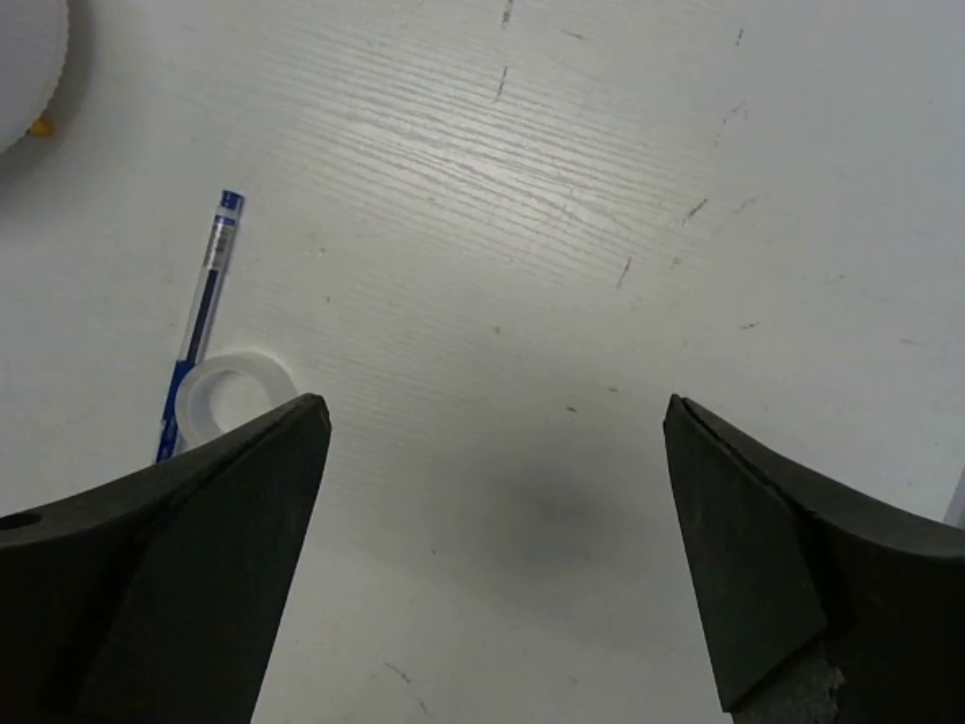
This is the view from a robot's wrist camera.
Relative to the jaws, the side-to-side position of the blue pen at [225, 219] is 13.4 centimeters left.
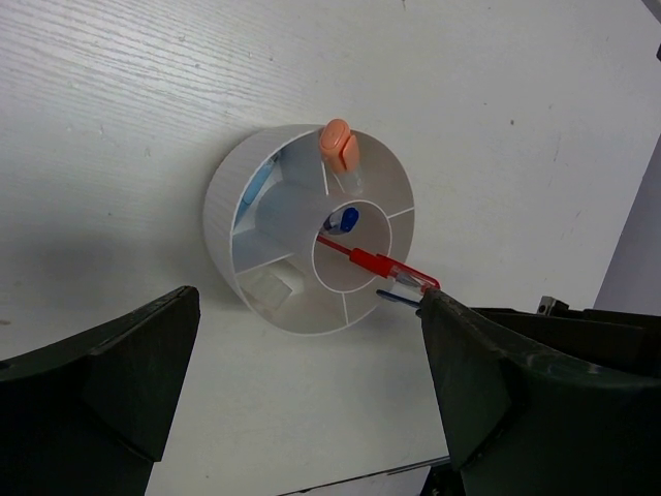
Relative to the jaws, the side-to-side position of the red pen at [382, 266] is 4.4 centimeters right.
